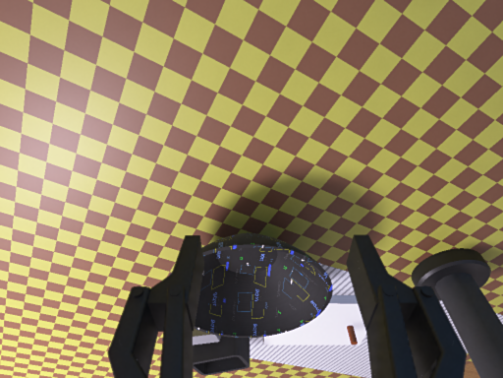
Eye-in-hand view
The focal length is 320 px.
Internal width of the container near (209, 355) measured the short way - 0.04 meters
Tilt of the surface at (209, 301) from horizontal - 49 degrees
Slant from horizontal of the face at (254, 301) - 47 degrees
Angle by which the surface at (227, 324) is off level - 57 degrees
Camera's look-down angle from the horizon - 50 degrees
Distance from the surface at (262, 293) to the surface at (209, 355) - 0.16 meters
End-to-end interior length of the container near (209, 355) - 0.08 meters
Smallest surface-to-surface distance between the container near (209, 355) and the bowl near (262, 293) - 0.09 meters
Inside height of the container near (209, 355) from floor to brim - 0.04 meters
